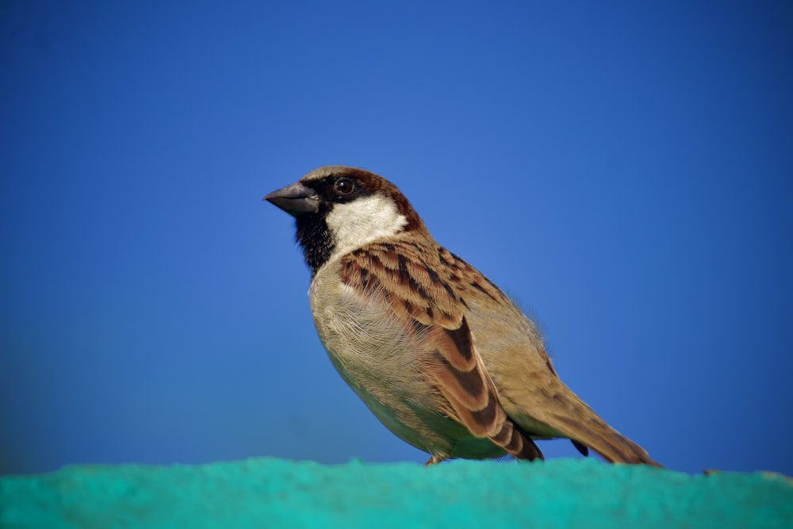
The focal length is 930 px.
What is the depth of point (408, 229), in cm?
33.5
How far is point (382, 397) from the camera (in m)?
0.27
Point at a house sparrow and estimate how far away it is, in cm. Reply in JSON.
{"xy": [428, 331], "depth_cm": 26.6}
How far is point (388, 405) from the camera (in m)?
0.27
